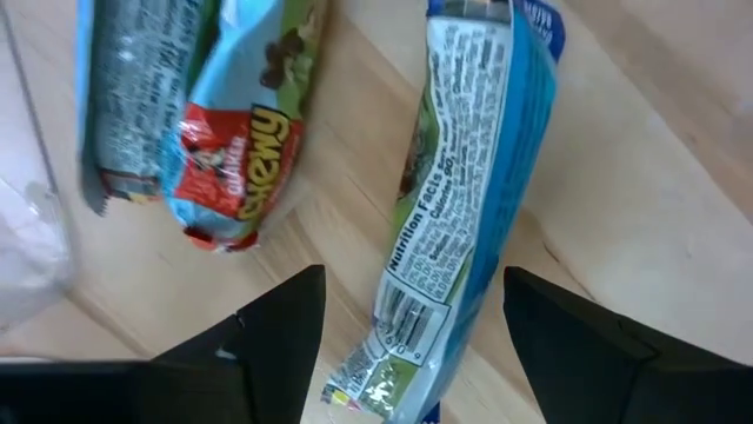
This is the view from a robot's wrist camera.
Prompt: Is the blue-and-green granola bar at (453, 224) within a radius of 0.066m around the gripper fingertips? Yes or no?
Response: Yes.

